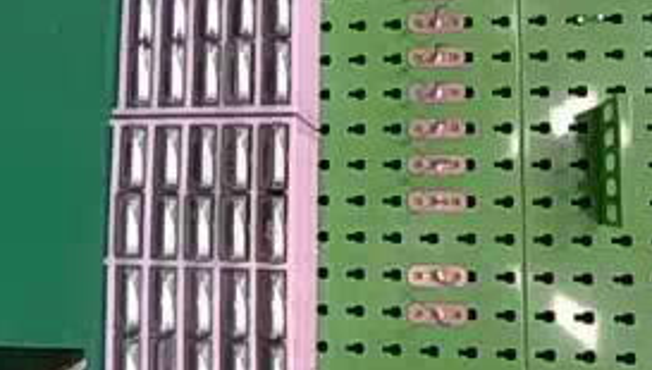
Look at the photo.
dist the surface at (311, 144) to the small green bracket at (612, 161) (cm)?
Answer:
38.4
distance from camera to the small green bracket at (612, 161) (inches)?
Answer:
25.2
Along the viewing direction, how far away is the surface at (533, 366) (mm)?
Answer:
678
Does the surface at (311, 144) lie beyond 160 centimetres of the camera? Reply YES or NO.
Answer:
NO
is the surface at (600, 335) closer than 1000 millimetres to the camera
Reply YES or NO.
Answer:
YES
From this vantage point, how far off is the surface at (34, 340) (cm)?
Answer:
49.8
